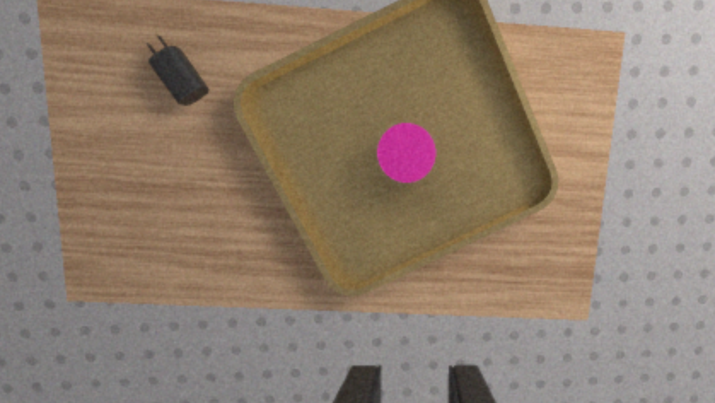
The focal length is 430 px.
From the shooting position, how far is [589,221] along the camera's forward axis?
1.426ft

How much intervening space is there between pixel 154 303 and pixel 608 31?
1.835ft

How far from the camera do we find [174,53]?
451mm

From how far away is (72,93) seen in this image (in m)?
0.493

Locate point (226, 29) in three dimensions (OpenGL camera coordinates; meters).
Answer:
(-0.120, 0.163, -0.468)

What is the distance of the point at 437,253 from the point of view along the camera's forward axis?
0.433m

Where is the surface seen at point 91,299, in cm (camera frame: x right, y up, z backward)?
(-27.7, -11.2, -51.2)

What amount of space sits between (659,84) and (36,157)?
0.645 meters

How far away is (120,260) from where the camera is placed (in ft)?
1.652

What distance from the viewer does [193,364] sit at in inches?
19.89

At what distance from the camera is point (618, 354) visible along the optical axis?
0.442 meters

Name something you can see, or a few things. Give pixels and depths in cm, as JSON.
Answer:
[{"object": "plug", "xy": [178, 74], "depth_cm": 45.0}, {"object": "tray", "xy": [379, 86], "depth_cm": 45.0}, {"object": "cylinder", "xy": [406, 152], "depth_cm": 41.6}]

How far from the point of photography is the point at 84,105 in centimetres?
49.3

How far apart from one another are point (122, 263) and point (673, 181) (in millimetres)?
603
